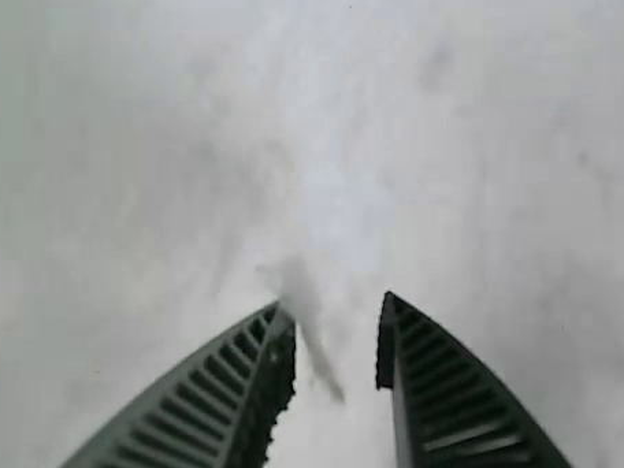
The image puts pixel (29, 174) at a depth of 17 centimeters.
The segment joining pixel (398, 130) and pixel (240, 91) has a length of 5 centimeters.
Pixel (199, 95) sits 18 centimeters from the camera.
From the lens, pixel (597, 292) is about 20 centimeters away.
